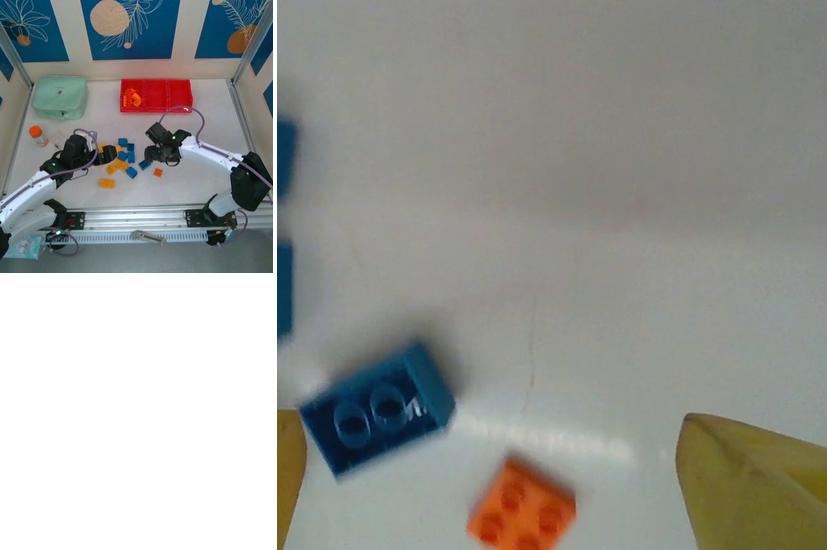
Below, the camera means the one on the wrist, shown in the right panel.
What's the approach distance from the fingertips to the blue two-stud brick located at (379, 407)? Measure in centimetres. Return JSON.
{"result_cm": 6.2}
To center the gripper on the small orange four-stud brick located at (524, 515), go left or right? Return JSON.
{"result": "right"}
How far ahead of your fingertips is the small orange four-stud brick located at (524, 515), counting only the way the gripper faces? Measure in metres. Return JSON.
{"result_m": 0.052}
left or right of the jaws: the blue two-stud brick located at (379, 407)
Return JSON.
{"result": "left"}
